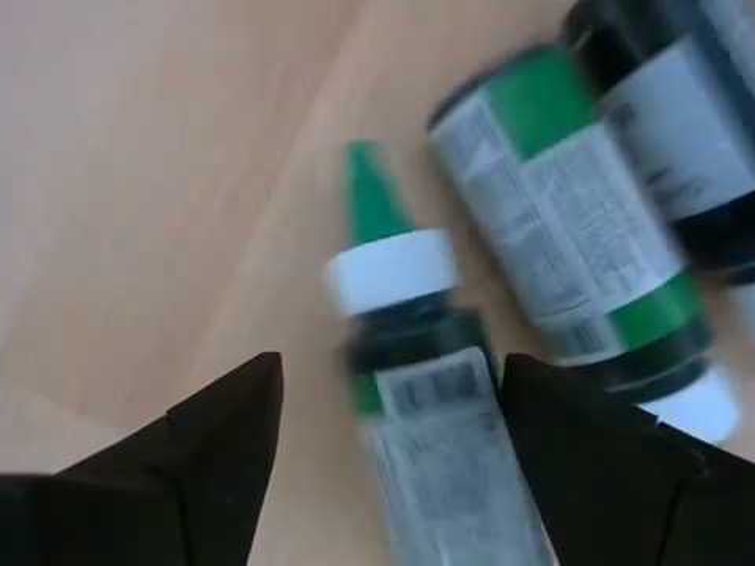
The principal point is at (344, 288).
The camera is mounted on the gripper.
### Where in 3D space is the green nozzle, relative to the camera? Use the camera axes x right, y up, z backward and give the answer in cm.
(0.8, 1.5, -11.6)

